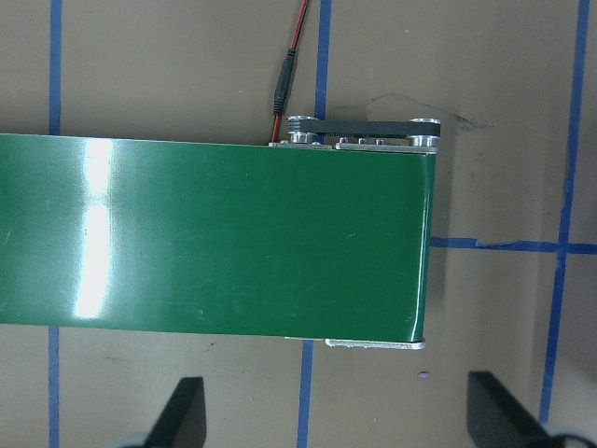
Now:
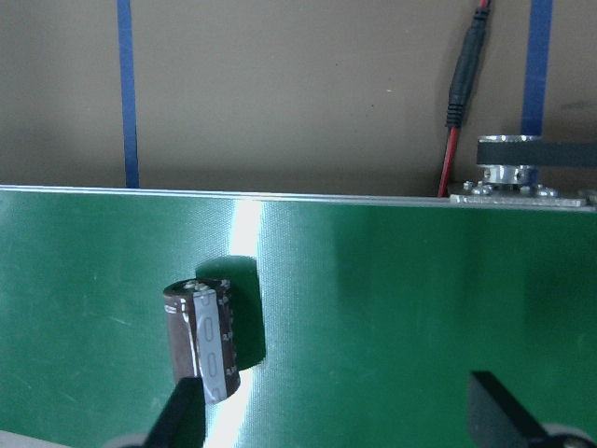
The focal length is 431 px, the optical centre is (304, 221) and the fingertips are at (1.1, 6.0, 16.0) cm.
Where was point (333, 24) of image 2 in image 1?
[206, 48]
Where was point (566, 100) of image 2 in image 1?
[337, 104]
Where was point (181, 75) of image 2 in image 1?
[98, 68]
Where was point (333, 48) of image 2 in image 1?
[206, 62]
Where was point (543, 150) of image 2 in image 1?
[319, 124]
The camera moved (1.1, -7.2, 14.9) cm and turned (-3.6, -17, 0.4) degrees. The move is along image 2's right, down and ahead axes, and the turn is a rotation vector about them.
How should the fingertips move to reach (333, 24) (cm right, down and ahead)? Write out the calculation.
Same point in image 1: (206, 48)
Lens distortion: small
Corrected for the turn = (206, 48) rotated by (3.6, 17, -0.4) degrees = (333, 20)
Shift in y = 20 - 24 = -4 px, too small to triangulate
Depth ≈ 24.3 cm
Right of the camera = (x - centre x) * depth / focal length = (333 - 304) * 24.3 / 431 = 1.6 cm
Down from the camera = (y - centre y) * depth / focal length = (24 - 221) * 24.3 / 431 = -11.1 cm
From the fingertips = (right, down, depth) - fingertips = (1.6, -11.1, 24.3) - (1.1, 6.0, 16.0) = (0.5, -17.1, 8.3) cm
Would the fingertips close on that exact spot? no
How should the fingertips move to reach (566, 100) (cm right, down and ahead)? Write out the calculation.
Same point in image 1: (337, 104)
Lens distortion: small
Corrected for the turn = (337, 104) rotated by (3.6, 17, -0.4) degrees = (474, 64)
Shift in x = 474 - 566 = -92 px
Pixels from centre = 474 - 304 = 170 px
Depth = (focal length * move right - pixels from centre * move ahead) / shift = (431 * 1.1 - 170 * 14.9) / (-92) = (474.1 - 2533) / (-92) = -2058.9 / (-92) = 22.4 cm
Right of the camera = (x - centre x) * depth / focal length = (566 - 304) * 22.4 / 431 = 13.6 cm
Down from the camera = (y - centre y) * depth / focal length = (100 - 221) * 22.4 / 431 = -6.3 cm
From the fingertips = (right, down, depth) - fingertips = (13.6, -6.3, 22.4) - (1.1, 6.0, 16.0) = (12.5, -12.3, 6.4) cm
Would the fingertips close on that exact spot? no
